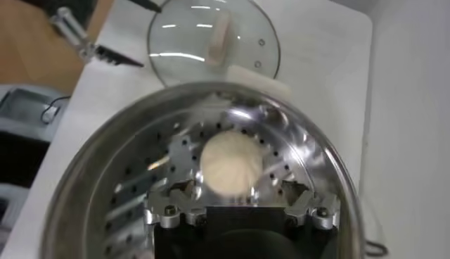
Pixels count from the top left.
1. gripper aperture needed for the baozi?
A: 7.2cm
B: 11.6cm
C: 29.8cm
D: 18.6cm
A
2. What's the distance from my viewpoint to the steamer?
A: 8.5cm
B: 26.5cm
C: 46.7cm
D: 15.0cm
B
